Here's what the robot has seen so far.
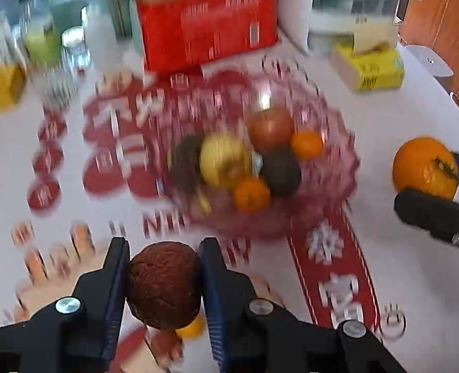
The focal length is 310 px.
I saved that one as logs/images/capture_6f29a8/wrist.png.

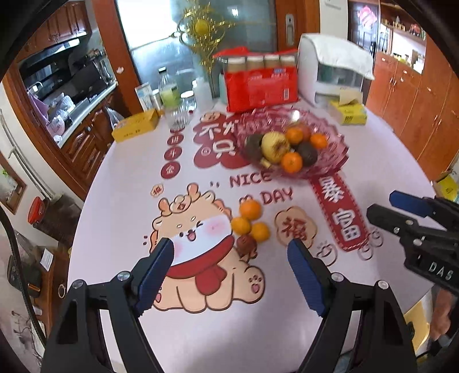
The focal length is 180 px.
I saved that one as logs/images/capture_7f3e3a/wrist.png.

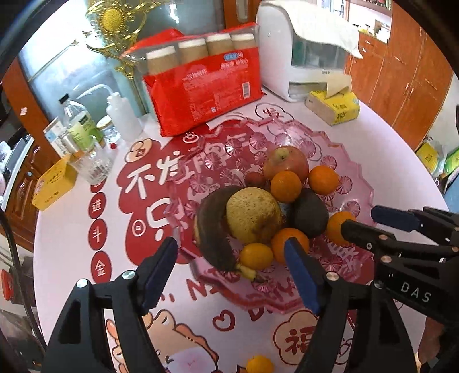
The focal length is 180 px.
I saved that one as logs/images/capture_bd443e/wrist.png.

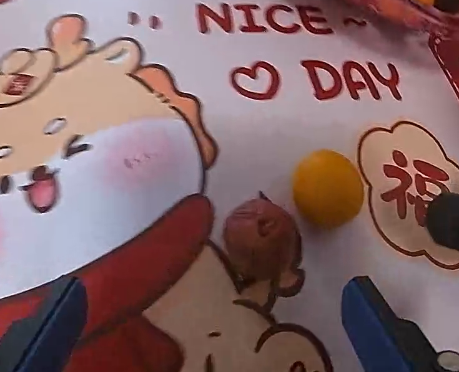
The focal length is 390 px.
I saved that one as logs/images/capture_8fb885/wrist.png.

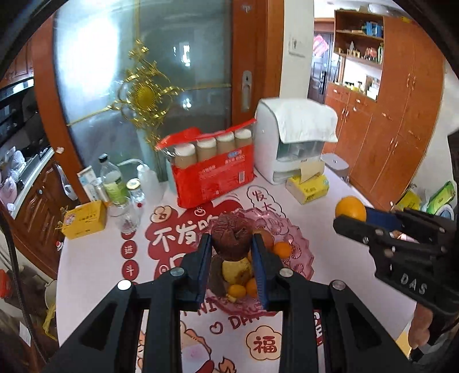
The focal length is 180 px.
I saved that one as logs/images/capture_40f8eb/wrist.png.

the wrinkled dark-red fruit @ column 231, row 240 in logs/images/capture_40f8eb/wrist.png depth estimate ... 11.2 centimeters.
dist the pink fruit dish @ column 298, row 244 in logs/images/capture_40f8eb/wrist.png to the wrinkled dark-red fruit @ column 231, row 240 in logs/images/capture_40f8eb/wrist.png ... 34.2 centimeters.
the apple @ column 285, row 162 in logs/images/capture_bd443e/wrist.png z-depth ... 22.7 centimeters.
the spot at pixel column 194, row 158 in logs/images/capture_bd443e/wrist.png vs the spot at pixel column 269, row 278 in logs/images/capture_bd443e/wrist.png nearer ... The spot at pixel column 269, row 278 in logs/images/capture_bd443e/wrist.png.
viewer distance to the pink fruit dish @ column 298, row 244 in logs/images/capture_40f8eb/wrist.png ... 39.5 centimeters.
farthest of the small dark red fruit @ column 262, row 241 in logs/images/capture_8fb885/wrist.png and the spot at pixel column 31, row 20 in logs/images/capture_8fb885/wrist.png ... The spot at pixel column 31, row 20 in logs/images/capture_8fb885/wrist.png.
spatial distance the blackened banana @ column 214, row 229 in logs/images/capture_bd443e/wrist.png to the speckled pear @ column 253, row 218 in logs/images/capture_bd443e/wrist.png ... 4.2 centimeters.
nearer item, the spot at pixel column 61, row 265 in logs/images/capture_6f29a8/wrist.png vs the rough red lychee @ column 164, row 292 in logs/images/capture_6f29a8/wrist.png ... The rough red lychee @ column 164, row 292 in logs/images/capture_6f29a8/wrist.png.
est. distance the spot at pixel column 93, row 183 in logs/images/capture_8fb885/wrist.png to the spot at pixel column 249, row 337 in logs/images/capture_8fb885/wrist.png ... 9.9 centimeters.
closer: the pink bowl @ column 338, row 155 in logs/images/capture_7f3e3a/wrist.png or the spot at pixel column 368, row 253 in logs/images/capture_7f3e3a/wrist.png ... The spot at pixel column 368, row 253 in logs/images/capture_7f3e3a/wrist.png.
